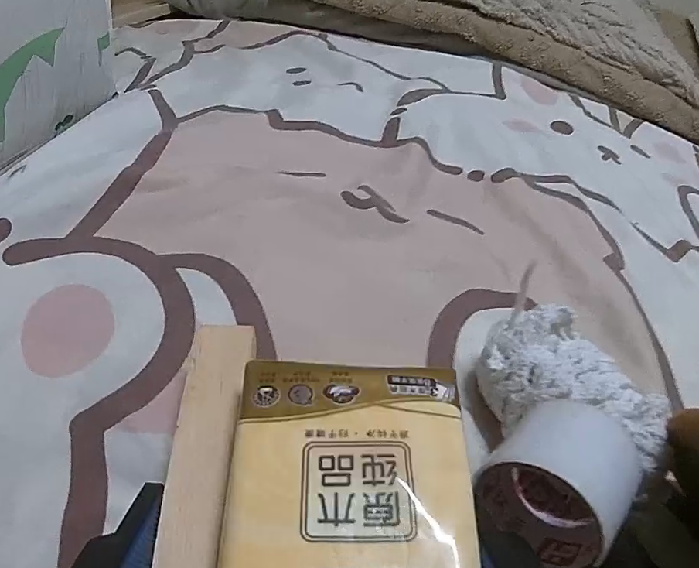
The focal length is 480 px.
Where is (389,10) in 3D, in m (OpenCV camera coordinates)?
(0.063, -0.385, 0.585)

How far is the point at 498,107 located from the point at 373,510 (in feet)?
1.424

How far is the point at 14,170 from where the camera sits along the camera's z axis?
21.4cm

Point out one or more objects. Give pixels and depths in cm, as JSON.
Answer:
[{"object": "flat wooden strip", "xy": [199, 488], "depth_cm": 10.0}, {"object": "tape roll", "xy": [562, 488], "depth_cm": 9.9}, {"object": "yellow tissue pack", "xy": [353, 519], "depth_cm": 8.3}]

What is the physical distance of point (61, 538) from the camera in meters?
0.095

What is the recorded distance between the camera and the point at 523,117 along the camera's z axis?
0.426 meters

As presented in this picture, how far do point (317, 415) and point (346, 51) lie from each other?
0.486 metres

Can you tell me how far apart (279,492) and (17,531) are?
0.260 ft

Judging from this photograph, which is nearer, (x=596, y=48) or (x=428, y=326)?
(x=428, y=326)

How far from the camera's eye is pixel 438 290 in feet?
0.686

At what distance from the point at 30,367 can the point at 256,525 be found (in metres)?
0.109

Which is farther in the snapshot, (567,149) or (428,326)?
(567,149)

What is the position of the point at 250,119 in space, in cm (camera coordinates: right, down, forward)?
(-6.6, -11.6, 31.2)

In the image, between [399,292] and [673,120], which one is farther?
[673,120]

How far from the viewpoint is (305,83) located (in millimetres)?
387

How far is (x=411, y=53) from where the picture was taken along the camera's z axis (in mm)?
524

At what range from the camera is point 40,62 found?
0.715 feet

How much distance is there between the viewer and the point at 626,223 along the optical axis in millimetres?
299
